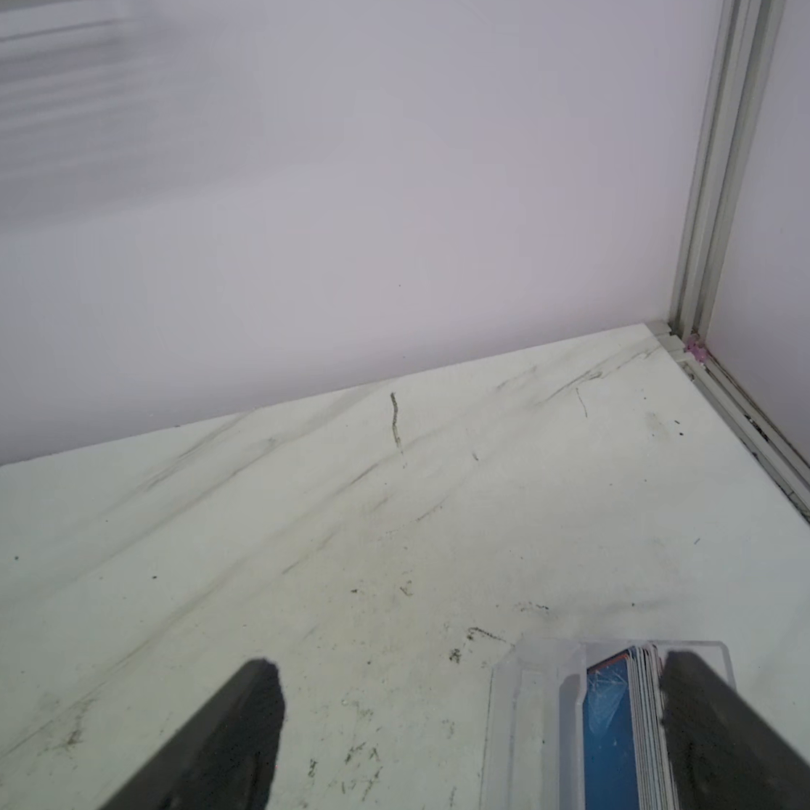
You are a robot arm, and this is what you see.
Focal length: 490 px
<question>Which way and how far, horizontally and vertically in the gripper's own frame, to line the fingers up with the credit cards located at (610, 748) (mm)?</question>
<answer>The in-plane displacement from the gripper axis to the credit cards located at (610, 748) amounts to 67 mm right and 144 mm down.</answer>
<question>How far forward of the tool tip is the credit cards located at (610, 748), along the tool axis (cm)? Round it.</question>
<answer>7 cm forward.</answer>
